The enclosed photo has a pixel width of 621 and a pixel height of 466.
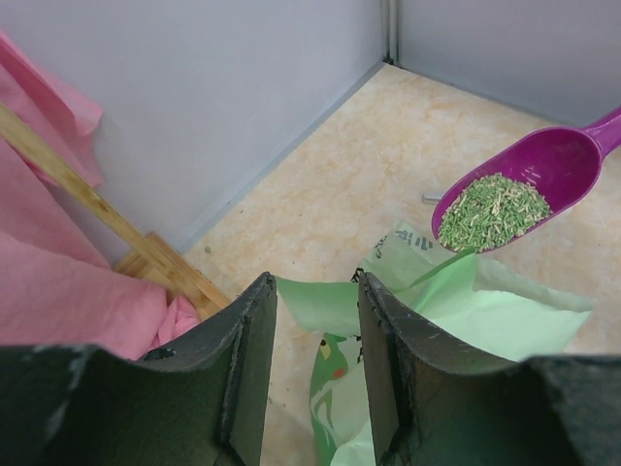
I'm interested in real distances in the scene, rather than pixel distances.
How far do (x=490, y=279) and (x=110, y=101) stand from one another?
1.531 ft

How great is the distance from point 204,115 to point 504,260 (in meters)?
0.487

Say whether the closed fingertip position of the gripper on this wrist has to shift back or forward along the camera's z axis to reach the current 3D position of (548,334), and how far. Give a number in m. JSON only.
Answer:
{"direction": "forward", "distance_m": 0.114}

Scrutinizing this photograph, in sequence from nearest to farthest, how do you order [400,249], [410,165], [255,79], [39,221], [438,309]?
[438,309] → [400,249] → [39,221] → [255,79] → [410,165]

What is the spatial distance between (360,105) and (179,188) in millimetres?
383

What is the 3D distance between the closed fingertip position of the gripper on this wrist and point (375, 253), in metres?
0.185

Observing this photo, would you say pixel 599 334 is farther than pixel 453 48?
No

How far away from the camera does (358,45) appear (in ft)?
2.464

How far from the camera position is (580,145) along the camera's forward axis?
0.846 feet

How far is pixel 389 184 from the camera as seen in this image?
2.082 feet

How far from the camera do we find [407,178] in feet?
2.084

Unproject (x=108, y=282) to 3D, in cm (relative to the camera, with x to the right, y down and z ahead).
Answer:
(-24.6, 5.8, 44.6)

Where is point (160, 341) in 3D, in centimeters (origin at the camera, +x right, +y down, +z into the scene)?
(-20.5, 14.2, 49.9)

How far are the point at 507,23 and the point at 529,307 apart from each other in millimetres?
572

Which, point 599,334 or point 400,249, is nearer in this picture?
point 400,249

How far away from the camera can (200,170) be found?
2.027 ft

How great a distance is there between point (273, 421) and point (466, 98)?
0.639 meters

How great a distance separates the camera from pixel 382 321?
95 millimetres

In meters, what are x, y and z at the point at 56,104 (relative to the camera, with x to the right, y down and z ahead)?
(-0.263, -0.131, 0.381)

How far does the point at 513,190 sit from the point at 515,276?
0.220 ft

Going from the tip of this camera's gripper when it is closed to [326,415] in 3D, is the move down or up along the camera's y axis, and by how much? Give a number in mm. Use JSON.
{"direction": "down", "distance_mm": 136}

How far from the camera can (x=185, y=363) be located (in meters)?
0.065

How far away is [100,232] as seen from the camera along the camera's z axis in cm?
53.5

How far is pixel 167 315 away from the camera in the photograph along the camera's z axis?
53.3 cm

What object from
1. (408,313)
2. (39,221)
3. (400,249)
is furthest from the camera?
(39,221)

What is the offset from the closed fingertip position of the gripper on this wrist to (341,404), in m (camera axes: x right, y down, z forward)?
(0.020, 0.120, 0.158)

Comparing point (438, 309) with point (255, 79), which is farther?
point (255, 79)
